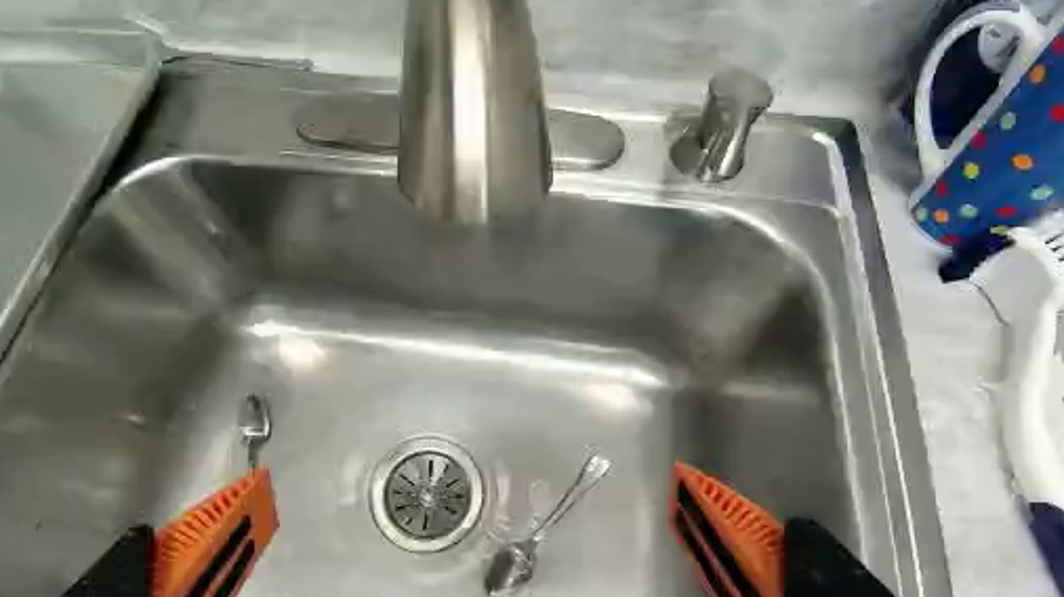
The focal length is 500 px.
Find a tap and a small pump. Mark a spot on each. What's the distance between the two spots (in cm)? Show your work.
Tap: at (474, 68), depth ≈ 14.7 cm
Small pump: at (728, 129), depth ≈ 34.1 cm
Offset in the image plane ≈ 19.2 cm
Depth offset = 34.1 - 14.7 = 19.4 cm
Total distance = sqrt(offset in the image plane^2 + depth offset^2) = sqrt(19.2^2 + 19.4^2) = 27.3 cm
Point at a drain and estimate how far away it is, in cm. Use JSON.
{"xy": [425, 492], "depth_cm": 50.9}
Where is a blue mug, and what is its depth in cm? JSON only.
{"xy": [1037, 146], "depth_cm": 26.9}
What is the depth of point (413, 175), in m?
0.16
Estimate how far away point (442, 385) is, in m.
0.54
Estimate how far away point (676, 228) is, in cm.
38.6
